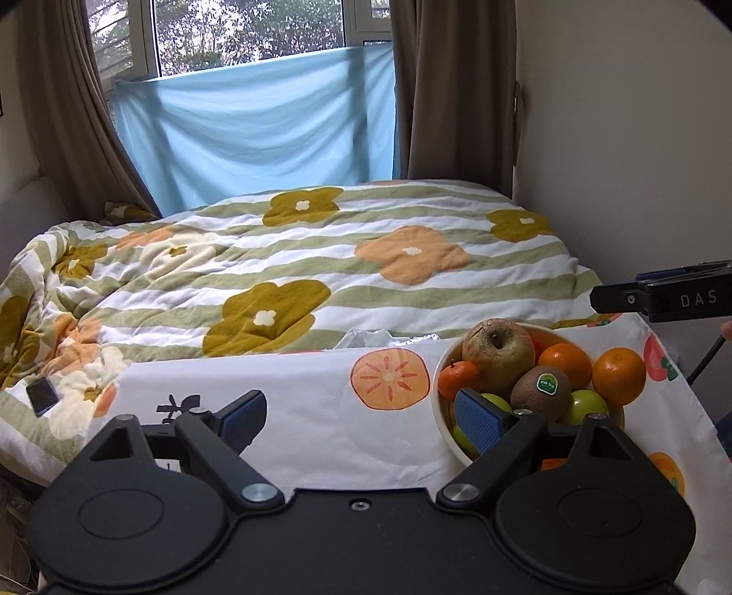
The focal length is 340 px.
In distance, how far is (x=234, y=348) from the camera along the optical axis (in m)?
0.671

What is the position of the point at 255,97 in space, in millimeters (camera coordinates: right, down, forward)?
(-454, -956, 1210)

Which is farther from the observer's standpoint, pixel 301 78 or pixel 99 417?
pixel 301 78

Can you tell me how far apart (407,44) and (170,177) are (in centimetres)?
121.8

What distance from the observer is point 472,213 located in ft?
3.439

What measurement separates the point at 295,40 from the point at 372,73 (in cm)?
37.8

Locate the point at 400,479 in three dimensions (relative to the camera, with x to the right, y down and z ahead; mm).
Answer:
(35, 139, 269)

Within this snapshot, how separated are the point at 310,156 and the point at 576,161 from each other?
1.114 meters

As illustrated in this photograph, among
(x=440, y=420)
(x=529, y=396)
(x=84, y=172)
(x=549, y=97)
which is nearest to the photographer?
(x=529, y=396)

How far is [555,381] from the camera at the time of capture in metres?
0.249

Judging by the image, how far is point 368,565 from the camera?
0.044 metres

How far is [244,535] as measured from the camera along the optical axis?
0.160 feet

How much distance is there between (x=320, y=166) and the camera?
1459mm

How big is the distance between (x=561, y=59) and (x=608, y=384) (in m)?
1.184

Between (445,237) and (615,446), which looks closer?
(615,446)

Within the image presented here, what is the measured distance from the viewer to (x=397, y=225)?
0.988 metres

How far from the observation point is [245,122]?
1272 mm

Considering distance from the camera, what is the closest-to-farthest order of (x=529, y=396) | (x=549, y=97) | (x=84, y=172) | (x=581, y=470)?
(x=581, y=470) → (x=529, y=396) → (x=549, y=97) → (x=84, y=172)

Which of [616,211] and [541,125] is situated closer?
[616,211]

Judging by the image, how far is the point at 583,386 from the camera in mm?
273

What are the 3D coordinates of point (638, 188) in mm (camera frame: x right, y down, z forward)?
(777, -360, 661)

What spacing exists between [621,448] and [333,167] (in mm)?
1590

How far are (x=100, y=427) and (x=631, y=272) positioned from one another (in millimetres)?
1229
